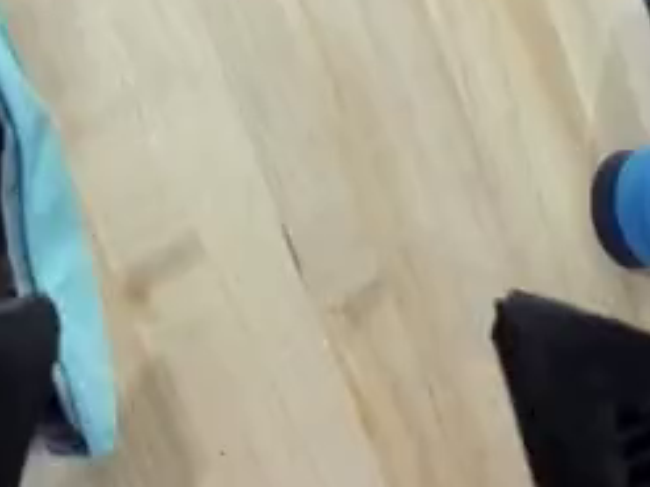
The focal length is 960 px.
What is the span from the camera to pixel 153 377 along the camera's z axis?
429 mm

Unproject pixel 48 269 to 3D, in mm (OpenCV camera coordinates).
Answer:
(-93, 9, 318)

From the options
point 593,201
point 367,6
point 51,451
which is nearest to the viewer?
point 51,451

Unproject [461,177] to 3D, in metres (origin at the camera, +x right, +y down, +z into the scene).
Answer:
(0.075, -0.036, 0.539)

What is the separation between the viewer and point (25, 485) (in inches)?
15.56

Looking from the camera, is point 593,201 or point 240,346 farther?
point 593,201

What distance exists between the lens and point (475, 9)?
55.5 cm

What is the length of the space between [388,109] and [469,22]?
8.1 centimetres

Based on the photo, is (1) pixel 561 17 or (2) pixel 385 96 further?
(1) pixel 561 17

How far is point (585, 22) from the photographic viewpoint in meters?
0.60

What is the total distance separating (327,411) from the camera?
1.570 ft

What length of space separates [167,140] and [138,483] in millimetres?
155

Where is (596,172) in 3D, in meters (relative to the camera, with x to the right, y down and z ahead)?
(0.165, -0.043, 0.599)

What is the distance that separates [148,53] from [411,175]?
0.519 feet

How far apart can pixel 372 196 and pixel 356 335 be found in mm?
73

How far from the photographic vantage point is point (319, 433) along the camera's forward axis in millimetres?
475

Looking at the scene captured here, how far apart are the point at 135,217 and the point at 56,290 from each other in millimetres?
113

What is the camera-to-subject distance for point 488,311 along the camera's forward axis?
1.774 ft

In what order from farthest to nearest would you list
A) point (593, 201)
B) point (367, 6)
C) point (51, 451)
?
point (593, 201) → point (367, 6) → point (51, 451)

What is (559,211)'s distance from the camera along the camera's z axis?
57.9cm

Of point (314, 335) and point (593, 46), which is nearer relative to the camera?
point (314, 335)

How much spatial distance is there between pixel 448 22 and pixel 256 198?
163 millimetres

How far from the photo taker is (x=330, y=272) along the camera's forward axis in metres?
0.49
